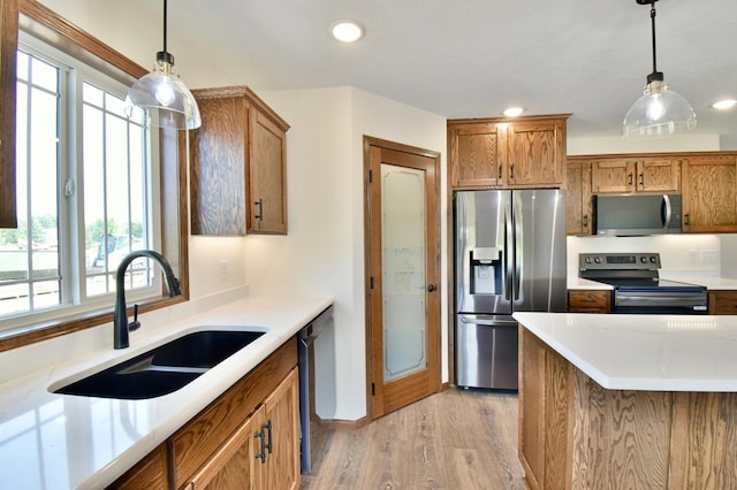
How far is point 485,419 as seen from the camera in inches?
96.8

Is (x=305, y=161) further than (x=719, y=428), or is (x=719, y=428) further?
(x=305, y=161)

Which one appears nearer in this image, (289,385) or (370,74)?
(289,385)

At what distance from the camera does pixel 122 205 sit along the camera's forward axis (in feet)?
5.05

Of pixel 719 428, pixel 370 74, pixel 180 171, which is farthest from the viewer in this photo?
pixel 370 74

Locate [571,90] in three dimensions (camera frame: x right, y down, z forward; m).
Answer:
(1.45, -1.10, 2.41)

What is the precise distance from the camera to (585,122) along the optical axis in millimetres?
3057

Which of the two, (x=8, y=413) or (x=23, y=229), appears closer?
(x=8, y=413)

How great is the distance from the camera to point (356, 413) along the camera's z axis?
2373mm

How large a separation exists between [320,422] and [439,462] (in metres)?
0.84

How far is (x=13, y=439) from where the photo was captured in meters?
0.68

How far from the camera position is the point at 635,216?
3.12 metres

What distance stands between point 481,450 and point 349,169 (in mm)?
2005

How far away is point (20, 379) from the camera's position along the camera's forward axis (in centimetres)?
99

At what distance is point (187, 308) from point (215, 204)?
1.85ft

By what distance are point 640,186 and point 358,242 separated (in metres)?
2.82

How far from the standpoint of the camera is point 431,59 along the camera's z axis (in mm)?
1992

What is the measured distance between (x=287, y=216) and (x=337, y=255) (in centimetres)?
45

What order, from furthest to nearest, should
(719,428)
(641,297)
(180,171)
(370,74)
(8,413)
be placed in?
(641,297) → (370,74) → (180,171) → (719,428) → (8,413)

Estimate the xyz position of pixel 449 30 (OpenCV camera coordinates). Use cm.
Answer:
(41, -109, 172)

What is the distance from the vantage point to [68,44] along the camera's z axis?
1.21 m

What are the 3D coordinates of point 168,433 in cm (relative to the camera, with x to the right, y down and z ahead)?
(-44, 41, 74)

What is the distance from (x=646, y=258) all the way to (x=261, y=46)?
3.88m
